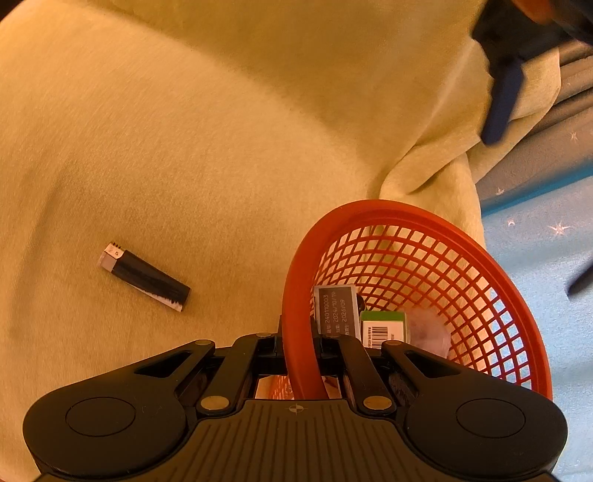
1. What's the distance between the point at (155, 182) and the yellow blanket at (222, 129)? Reply in plain English.
The estimated distance from the yellow blanket at (222, 129) to the point at (155, 182) is 10.1cm.
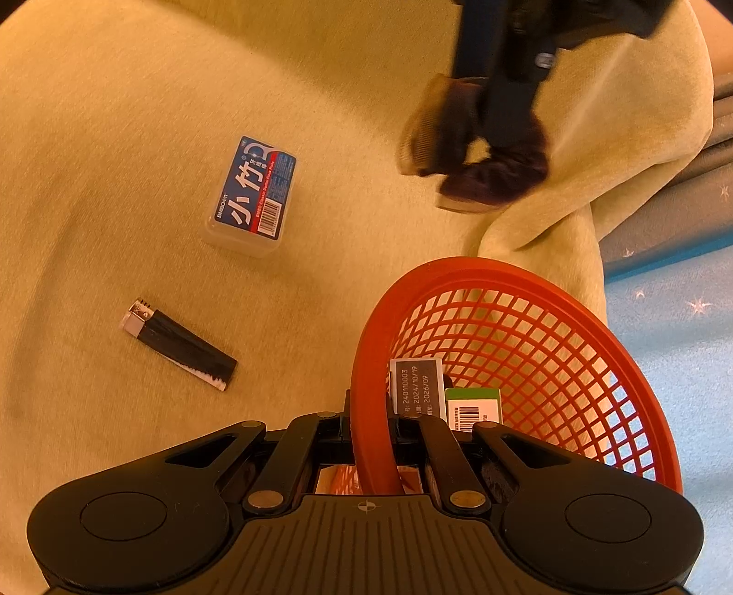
2. What's the distance between the point at (557, 249) and the point at (324, 98)? Reply in plain English.
The estimated distance from the point at (324, 98) to the point at (557, 249) is 33.7cm.
